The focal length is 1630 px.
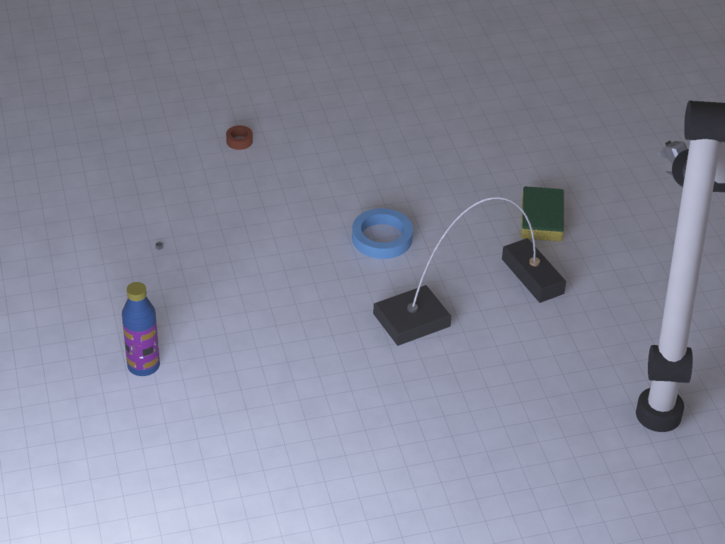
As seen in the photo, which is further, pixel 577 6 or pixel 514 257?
pixel 577 6

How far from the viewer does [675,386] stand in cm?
250.5

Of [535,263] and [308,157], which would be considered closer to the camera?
[535,263]

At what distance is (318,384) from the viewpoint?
8.567 feet

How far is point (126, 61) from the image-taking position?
10.625ft

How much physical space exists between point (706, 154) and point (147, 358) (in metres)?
0.929

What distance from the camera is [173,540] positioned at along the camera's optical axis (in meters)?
2.377

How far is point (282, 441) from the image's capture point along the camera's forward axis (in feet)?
8.270

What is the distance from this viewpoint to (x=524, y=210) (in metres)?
2.891

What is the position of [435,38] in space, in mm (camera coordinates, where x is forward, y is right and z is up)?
(3324, 148, 477)

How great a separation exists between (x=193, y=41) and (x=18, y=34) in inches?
14.04

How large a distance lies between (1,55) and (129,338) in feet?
3.069

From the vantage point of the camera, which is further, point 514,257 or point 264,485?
point 514,257

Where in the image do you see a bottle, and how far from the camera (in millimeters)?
[140, 331], 2546 millimeters

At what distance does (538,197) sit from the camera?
2.919m

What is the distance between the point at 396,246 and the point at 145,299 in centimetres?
50.1

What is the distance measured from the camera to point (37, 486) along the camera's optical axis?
2.444 metres

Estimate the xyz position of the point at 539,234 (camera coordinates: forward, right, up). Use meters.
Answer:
(2.869, 0.313, 0.066)
